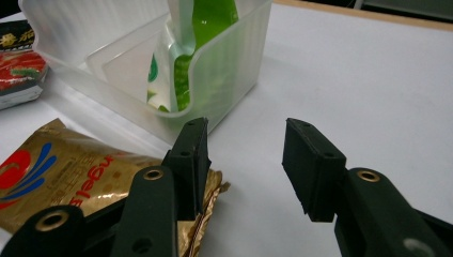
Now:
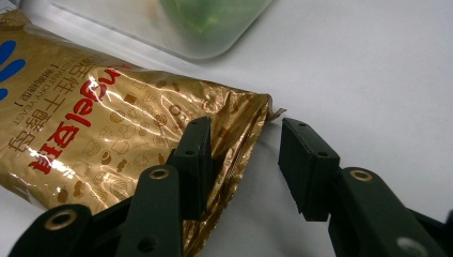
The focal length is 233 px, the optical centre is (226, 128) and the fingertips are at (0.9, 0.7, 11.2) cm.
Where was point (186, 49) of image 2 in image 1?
[168, 135]
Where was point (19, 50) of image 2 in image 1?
[53, 149]
